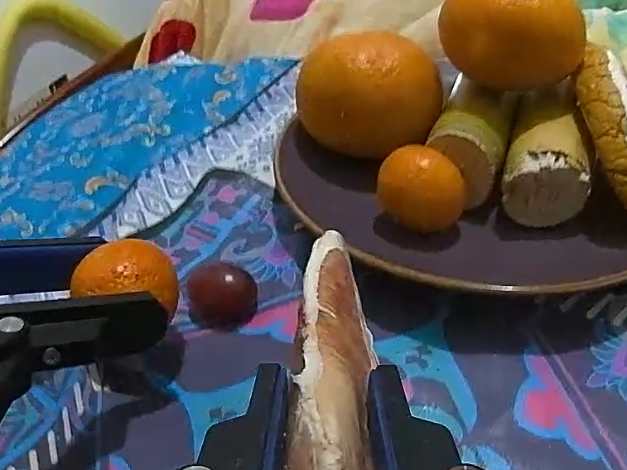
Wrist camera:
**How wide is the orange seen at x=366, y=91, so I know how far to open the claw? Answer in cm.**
6.4 cm

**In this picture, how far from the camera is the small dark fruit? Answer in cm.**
17.8 cm

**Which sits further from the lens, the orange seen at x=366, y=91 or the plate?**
the orange

